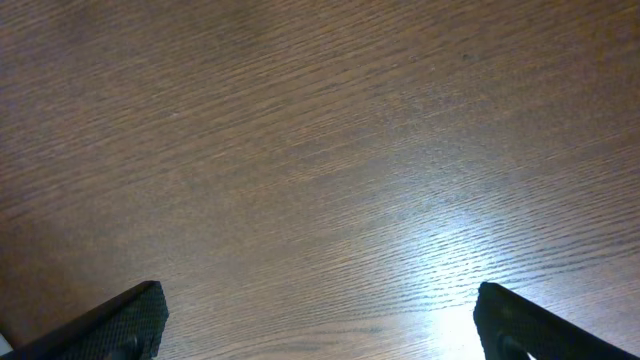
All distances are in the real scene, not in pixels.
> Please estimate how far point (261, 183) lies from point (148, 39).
About 10.9 cm.
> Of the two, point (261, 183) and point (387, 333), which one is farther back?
Point (387, 333) is the farther one.
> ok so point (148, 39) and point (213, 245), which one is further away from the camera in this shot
Point (213, 245) is further.
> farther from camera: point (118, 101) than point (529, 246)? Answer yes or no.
No.
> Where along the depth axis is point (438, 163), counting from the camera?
It's roughly 21.3 cm from the lens.
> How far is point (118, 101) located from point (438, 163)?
Looks like 20.6 cm.
